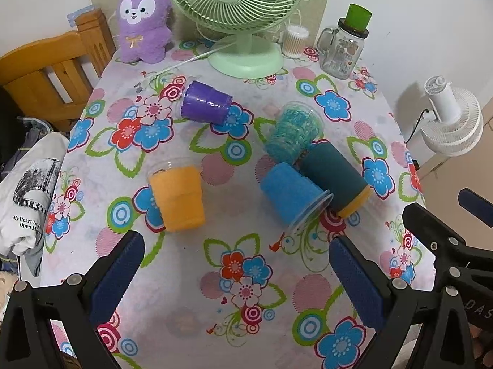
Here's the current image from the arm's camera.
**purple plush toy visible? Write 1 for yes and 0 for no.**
1

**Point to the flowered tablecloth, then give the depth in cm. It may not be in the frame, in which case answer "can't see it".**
[244, 282], 26.4 cm

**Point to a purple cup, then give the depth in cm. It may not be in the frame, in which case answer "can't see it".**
[205, 101], 33.2 cm

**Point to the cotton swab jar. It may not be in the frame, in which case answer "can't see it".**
[295, 40]

